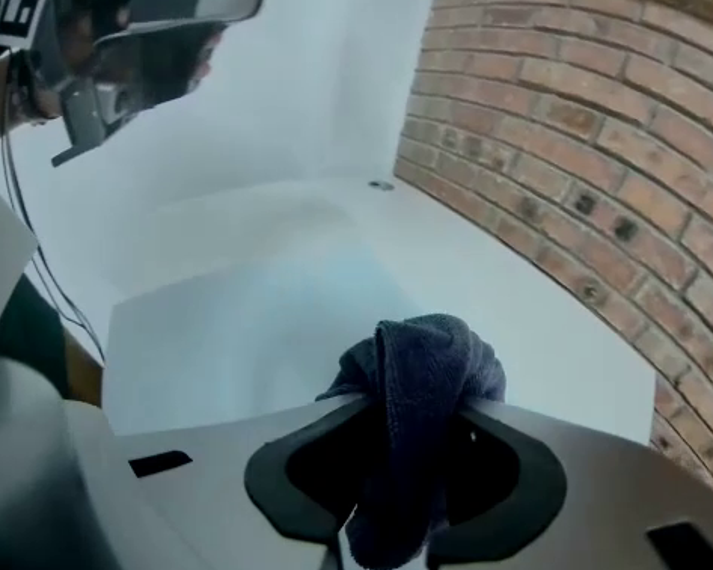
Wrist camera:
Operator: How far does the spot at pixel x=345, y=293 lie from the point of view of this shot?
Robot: It's roughly 27.2 centimetres from the lens.
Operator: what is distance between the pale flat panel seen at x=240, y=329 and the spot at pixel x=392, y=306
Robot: About 16.5 centimetres.
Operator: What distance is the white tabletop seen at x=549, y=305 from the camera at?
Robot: Roughly 27.4 centimetres from the viewpoint.
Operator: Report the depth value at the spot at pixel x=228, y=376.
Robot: Depth: 18.9 centimetres.
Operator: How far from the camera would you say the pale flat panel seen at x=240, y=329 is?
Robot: Somewhere near 22.6 centimetres.
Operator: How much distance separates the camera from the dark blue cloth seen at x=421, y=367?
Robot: The dark blue cloth seen at x=421, y=367 sits about 8.6 centimetres away.
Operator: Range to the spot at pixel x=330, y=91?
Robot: Estimated at 44.1 centimetres.
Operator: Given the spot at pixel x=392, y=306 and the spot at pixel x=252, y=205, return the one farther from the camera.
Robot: That would be the spot at pixel x=252, y=205.
